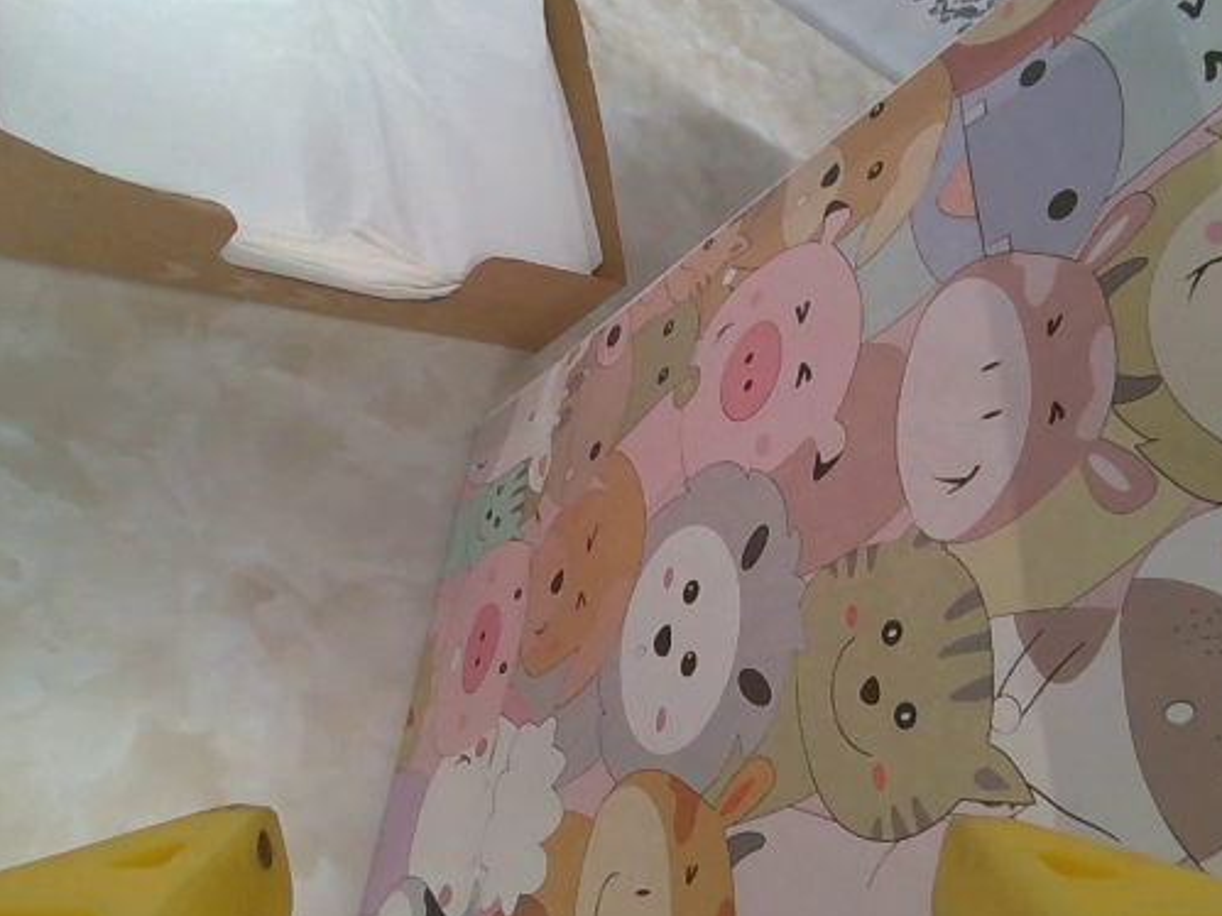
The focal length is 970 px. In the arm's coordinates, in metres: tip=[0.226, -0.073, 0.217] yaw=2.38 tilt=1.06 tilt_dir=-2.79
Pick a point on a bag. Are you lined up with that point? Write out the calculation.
Bag: pixel (978, 493)
Spot straight below the gripper: (97, 914)
Gap right in the picture: about 0.074 m
Gap up in the picture: about 0.061 m
Picture right, in the arm's axes = (cos(yaw), sin(yaw)) = (cos(2.38), sin(2.38)) = (-0.724, 0.690)
Picture up, in the arm's axes = (-sin(yaw), cos(yaw)) = (-0.690, -0.724)
Move = gap right * picture right + gap up * picture up = 0.074 * (-0.724, 0.690) + 0.061 * (-0.690, -0.724) = (-0.096, 0.007) m
Goal = tip + move = (0.226, -0.073) + (-0.096, 0.007) = (0.130, -0.066) m
Length of the move = sqrt((-0.096)^2 + 0.007^2) = 0.096 m
Lined up (within 0.02 m)? 0.096 >= 0.02, so no
